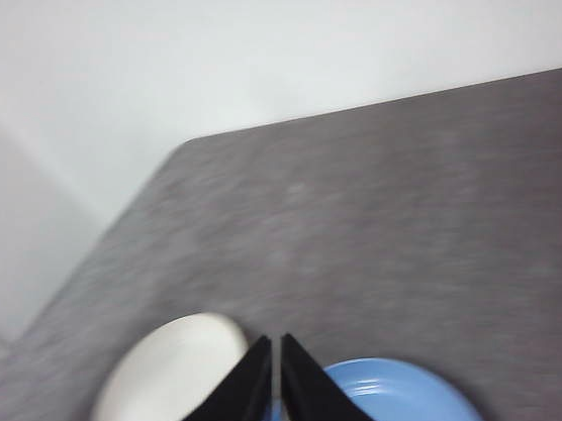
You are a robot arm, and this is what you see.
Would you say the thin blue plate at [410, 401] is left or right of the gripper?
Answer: Right, I think.
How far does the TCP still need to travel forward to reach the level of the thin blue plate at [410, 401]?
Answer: 20.5 centimetres in the pointing direction.
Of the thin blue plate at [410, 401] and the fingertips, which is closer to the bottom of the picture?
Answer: The thin blue plate at [410, 401] is closer to the bottom edge than the fingertips.
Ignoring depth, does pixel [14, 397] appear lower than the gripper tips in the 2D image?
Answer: Yes.
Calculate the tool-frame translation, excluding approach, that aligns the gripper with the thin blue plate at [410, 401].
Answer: Move 11.5 centimetres right and 19.3 centimetres down.
